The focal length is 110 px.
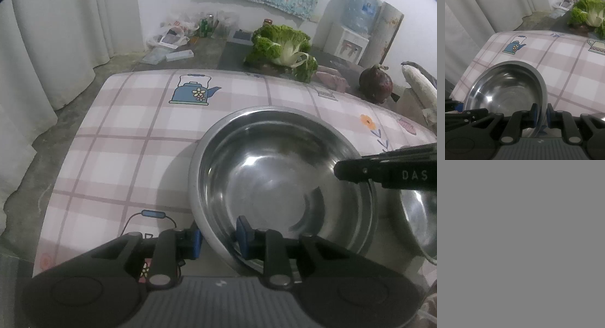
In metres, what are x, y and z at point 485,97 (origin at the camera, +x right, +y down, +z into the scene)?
(-0.074, 0.033, 0.207)

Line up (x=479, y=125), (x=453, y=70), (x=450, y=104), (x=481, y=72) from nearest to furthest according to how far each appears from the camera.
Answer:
(x=479, y=125)
(x=450, y=104)
(x=481, y=72)
(x=453, y=70)

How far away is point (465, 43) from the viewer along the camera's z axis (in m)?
1.024

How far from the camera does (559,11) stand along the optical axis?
1226mm

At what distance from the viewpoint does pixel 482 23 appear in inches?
40.98

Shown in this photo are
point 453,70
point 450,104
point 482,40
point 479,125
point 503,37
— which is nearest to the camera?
point 479,125

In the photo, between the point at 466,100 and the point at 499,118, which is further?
the point at 466,100

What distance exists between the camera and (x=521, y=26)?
1.346 meters

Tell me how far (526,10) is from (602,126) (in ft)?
5.340

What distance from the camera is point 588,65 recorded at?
7.79 inches

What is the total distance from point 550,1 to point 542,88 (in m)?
1.532

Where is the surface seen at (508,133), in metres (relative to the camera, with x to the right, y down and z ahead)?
(-0.011, 0.032, 0.064)

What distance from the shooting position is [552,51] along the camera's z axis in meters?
0.251

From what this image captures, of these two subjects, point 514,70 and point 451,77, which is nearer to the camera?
point 514,70

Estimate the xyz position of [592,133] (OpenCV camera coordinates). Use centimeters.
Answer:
(4.0, 3.3, 5.5)

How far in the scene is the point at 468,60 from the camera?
1131 mm

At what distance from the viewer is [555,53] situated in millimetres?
244

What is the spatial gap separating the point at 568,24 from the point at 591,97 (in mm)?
312

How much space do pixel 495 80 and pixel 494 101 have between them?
37mm

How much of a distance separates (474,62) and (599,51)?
37.3cm

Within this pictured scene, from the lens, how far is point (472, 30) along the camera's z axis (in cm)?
102.0

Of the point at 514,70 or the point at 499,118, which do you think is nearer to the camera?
the point at 499,118

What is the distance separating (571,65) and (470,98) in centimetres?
20.6
